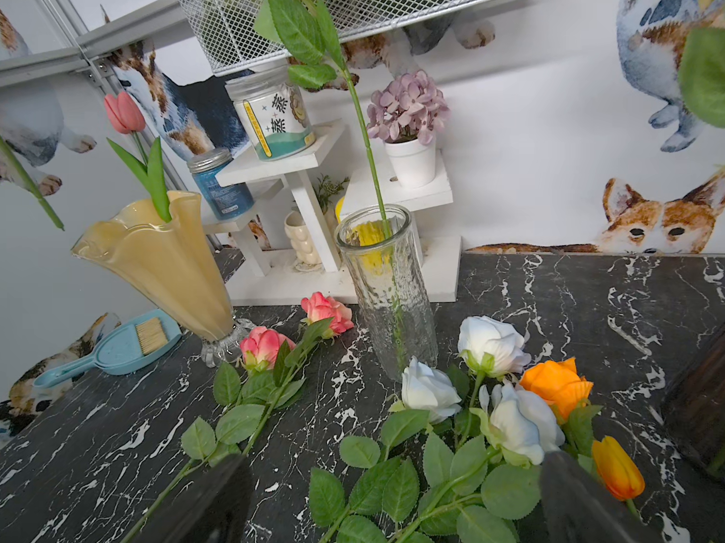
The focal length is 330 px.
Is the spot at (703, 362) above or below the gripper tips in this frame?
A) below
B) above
B
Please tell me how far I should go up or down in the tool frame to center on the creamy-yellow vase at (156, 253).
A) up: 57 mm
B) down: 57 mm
B
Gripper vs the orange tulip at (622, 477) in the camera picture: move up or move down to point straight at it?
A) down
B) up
A
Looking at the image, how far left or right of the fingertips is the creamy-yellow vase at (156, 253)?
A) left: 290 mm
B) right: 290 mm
A
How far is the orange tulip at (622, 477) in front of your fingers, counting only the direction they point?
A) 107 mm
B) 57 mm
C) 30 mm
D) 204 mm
A
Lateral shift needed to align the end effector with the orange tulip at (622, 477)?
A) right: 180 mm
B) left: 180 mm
A
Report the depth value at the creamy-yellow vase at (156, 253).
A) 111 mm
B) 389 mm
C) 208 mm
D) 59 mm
B
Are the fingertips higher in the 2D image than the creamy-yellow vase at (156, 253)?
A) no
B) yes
A
